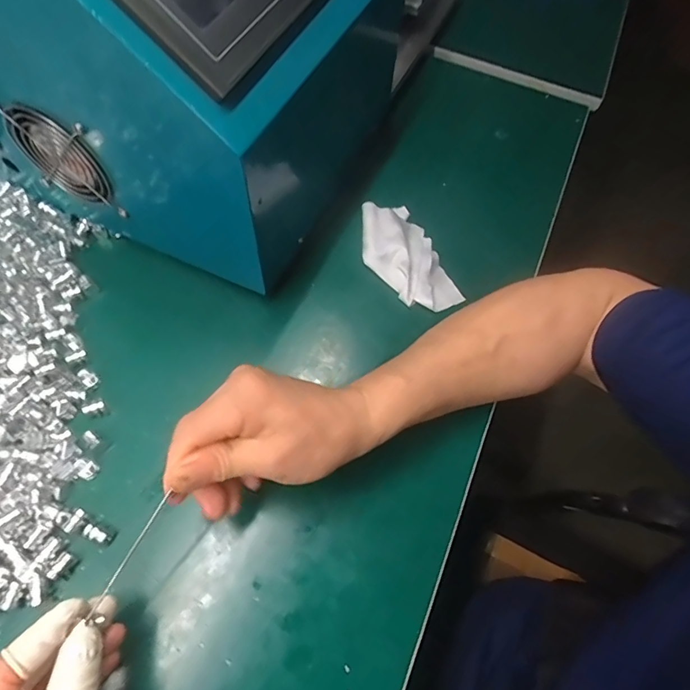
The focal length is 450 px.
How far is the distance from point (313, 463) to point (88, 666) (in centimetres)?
15.3

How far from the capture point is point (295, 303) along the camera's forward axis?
15.93 inches

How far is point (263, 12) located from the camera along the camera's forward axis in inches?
10.72

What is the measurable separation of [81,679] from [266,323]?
0.262 m

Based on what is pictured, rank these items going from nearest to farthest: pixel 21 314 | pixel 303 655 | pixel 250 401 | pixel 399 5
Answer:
pixel 250 401, pixel 303 655, pixel 21 314, pixel 399 5

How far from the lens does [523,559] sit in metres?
0.602

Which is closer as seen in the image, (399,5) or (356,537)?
(356,537)

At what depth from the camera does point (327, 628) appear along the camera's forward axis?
0.963 feet

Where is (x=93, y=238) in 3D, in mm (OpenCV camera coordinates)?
(-243, -103, 431)

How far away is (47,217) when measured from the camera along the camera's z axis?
41.7cm

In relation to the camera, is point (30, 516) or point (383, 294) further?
point (383, 294)

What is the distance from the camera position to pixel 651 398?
286mm

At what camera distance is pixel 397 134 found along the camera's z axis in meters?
0.555

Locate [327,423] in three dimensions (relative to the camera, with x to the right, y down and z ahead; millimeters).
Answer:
(-11, 48, 271)

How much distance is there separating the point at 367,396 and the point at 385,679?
178 millimetres

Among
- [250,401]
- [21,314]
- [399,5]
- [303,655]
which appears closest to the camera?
[250,401]

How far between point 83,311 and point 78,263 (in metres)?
0.058

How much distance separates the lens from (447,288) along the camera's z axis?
430 millimetres

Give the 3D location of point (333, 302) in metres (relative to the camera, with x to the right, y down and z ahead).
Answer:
(-0.011, -0.040, 0.414)

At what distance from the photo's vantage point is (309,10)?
0.301 m

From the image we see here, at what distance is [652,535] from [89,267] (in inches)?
26.10

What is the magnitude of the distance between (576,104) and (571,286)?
0.372 meters

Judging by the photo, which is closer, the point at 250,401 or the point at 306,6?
the point at 250,401
